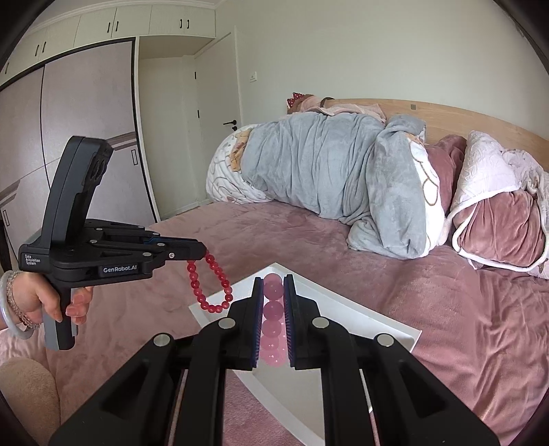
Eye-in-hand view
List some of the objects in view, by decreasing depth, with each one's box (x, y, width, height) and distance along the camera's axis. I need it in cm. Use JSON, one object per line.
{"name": "white door", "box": [196, 33, 45, 132], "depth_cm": 193.9}
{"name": "white quilted blanket", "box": [206, 125, 66, 79], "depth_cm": 97.2}
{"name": "gray blanket", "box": [241, 112, 186, 146], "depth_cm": 65.4}
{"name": "white tray", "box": [189, 263, 232, 183], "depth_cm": 23.4}

